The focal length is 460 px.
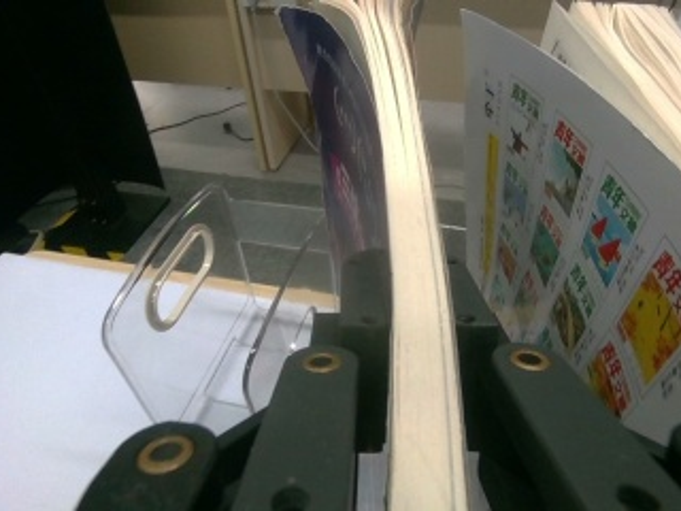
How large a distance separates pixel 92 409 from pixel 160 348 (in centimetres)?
12.6

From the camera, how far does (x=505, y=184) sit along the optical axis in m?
0.211

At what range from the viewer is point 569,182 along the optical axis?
0.155 m

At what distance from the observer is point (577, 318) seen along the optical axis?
0.505 feet

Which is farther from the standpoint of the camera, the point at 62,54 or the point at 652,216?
the point at 62,54

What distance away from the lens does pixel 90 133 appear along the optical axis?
4.592ft

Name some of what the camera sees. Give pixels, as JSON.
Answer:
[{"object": "magazine", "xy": [418, 265]}]

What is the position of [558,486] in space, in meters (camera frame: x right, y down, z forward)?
(0.023, 0.025, 0.048)

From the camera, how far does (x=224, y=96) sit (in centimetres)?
231.2

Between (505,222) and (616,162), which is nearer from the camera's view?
(616,162)

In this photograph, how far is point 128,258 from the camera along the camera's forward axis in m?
1.443

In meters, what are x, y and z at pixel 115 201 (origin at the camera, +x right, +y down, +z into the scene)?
(-0.751, -0.182, 1.575)

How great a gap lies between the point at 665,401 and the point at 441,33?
1.408m

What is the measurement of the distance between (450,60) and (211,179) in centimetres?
96.9

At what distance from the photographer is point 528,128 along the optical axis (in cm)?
17.7

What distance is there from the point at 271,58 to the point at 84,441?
55.45 inches

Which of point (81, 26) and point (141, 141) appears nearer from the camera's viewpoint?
point (81, 26)

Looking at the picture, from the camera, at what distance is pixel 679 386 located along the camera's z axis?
0.099 meters
